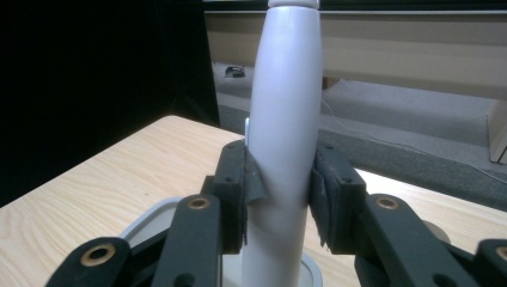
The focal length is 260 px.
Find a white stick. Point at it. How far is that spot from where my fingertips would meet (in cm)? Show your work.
Where the fingertips would meet: pixel (273, 158), depth ~ 11.2 cm
White stick: pixel (287, 77), depth ~ 8.6 cm
Forward = object depth - fingertip depth = 8.6 - 11.2 = -2.6 cm
Right of the fingertips ~ 0.3 cm
Down from the fingertips ~ -2.8 cm
Distance = sqrt(forward**2 + right**2 + down**2) = sqrt((-2.6)**2 + 0.3**2 + (-2.8)**2) = 3.8 cm
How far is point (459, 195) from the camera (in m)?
1.214
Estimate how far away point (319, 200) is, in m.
0.085
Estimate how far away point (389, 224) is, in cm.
6.0
